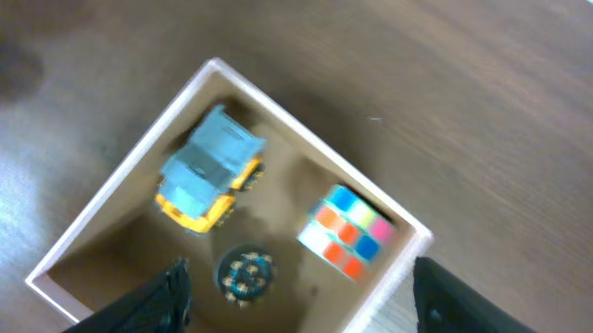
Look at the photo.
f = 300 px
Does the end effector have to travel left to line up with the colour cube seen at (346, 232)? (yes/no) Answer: no
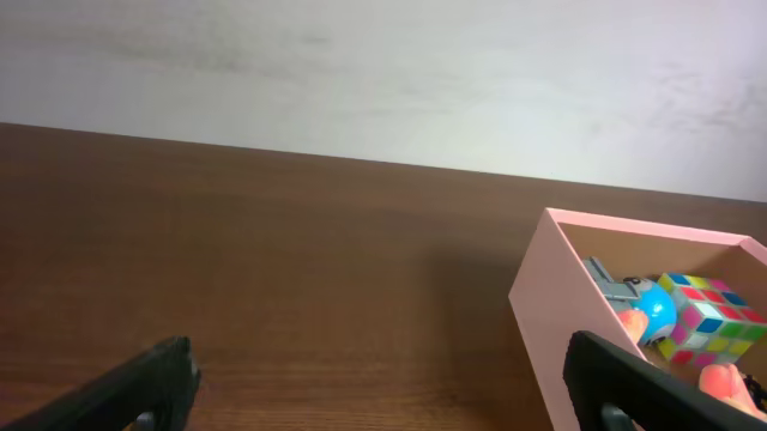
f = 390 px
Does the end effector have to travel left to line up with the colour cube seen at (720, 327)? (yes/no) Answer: no
